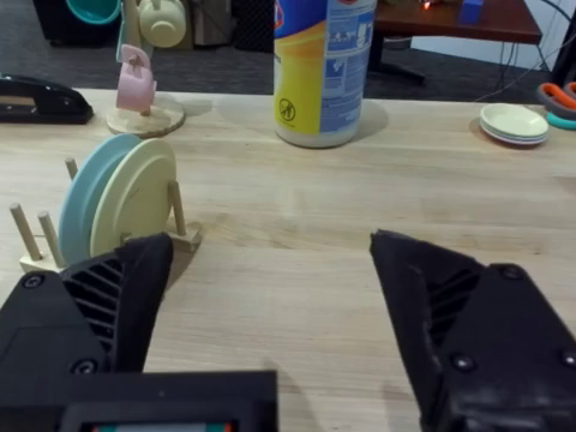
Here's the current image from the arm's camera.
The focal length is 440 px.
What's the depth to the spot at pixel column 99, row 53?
297.7 cm
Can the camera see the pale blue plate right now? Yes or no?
Yes
